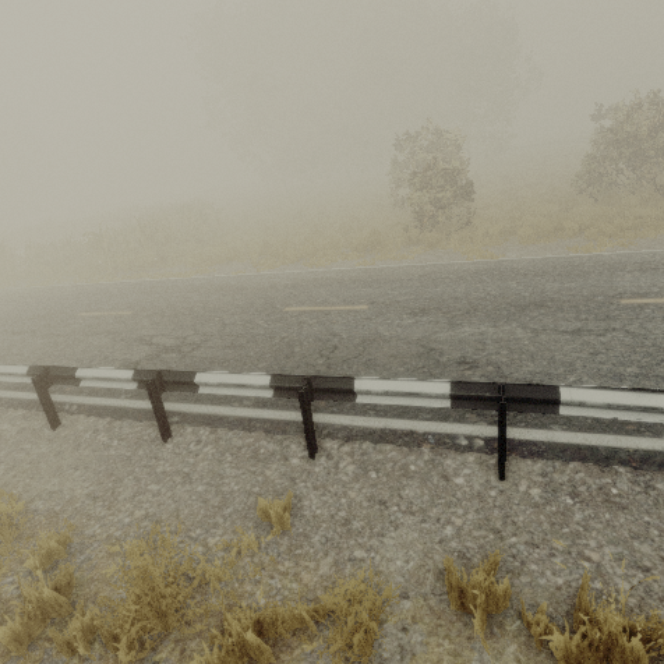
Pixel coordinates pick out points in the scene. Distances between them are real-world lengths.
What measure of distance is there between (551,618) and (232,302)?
8.51 meters

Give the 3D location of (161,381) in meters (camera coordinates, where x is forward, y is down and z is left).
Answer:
(5.57, 0.63, 2.20)

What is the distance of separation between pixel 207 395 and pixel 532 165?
32284 millimetres

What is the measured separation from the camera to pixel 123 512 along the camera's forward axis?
15.0 ft

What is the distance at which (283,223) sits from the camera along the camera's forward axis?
21.5 m

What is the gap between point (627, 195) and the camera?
1573cm

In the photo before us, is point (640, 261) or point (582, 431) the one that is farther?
point (640, 261)

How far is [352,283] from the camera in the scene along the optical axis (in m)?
10.5

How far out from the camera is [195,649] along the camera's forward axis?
10.5 feet

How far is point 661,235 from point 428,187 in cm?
643

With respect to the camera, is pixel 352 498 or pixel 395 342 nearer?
pixel 352 498

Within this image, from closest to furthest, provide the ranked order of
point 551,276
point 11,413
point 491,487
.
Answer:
point 491,487
point 11,413
point 551,276

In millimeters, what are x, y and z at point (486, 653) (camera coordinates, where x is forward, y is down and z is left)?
(3033, 2096, -992)

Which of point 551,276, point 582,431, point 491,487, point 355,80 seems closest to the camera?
point 491,487

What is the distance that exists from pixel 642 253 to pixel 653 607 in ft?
29.3

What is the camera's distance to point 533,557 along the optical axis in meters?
3.66

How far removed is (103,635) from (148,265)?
51.3 feet

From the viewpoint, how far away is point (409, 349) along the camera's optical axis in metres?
6.84

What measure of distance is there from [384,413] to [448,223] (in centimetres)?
1281

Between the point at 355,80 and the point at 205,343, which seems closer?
the point at 205,343

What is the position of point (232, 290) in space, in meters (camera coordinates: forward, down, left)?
(11.32, -1.07, 2.60)
